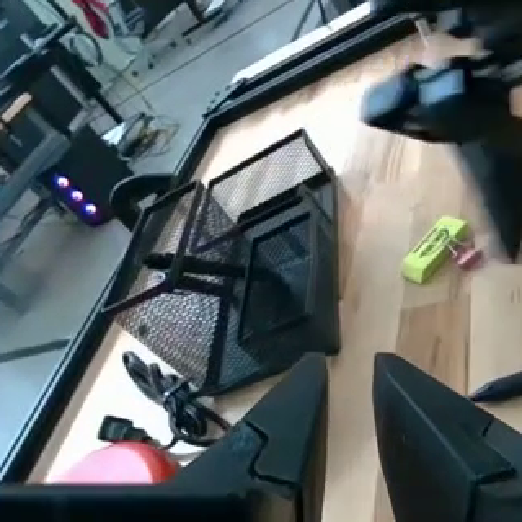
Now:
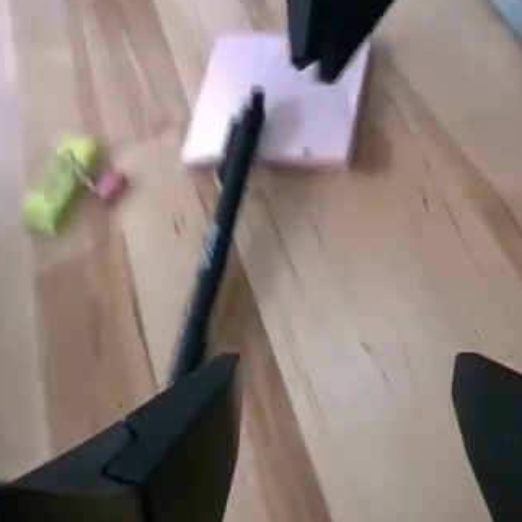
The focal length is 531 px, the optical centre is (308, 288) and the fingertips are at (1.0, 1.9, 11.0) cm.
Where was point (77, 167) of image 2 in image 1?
[448, 240]
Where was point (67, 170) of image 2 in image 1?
[441, 241]
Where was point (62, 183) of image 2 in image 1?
[435, 249]
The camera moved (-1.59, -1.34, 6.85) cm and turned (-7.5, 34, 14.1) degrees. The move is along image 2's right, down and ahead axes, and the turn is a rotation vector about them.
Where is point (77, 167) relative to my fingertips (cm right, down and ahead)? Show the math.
In image 1: (448, 240)
Lens distortion: small, but the point shifts too little to triangulate reliably
Depth ≈ 24.3 cm
Right of the camera = (x - centre x) * depth / focal length = (77 - 308) * 24.3 / 531 = -10.6 cm
Down from the camera = (y - centre y) * depth / focal length = (167 - 288) * 24.3 / 531 = -5.5 cm
From the fingertips = (right, down, depth) - fingertips = (-10.6, -5.5, 24.3) - (1.0, 1.9, 11.0) = (-11.6, -7.4, 13.3) cm
Between the fingers? no
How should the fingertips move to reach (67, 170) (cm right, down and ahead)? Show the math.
In image 1: (441, 241)
Lens distortion: small, but the point shifts too little to triangulate reliably
Depth ≈ 24.3 cm
Right of the camera = (x - centre x) * depth / focal length = (67 - 308) * 24.3 / 531 = -11.0 cm
Down from the camera = (y - centre y) * depth / focal length = (170 - 288) * 24.3 / 531 = -5.4 cm
From the fingertips = (right, down, depth) - fingertips = (-11.0, -5.4, 24.3) - (1.0, 1.9, 11.0) = (-12.0, -7.3, 13.3) cm
Between the fingers? no
